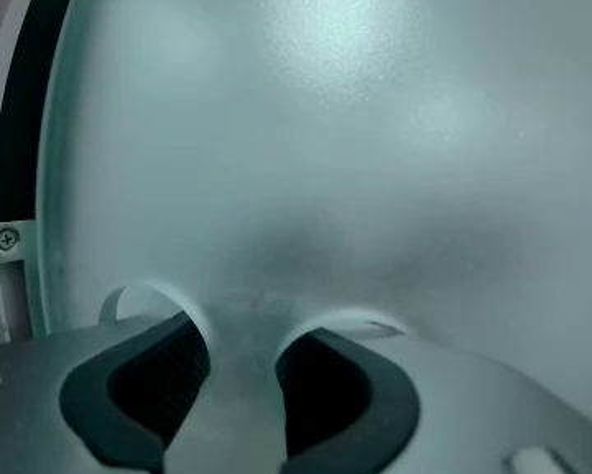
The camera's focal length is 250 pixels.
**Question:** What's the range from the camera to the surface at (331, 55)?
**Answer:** 8.0 cm.

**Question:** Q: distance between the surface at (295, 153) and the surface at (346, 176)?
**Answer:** I get 2.1 cm.

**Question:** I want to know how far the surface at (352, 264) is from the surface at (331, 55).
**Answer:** approx 8.2 cm

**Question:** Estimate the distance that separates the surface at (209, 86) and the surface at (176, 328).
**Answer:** Approximately 9.5 cm.

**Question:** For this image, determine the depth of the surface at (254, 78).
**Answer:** I'd say 8.2 cm.

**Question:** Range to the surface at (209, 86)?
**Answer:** Somewhere near 8.2 cm.

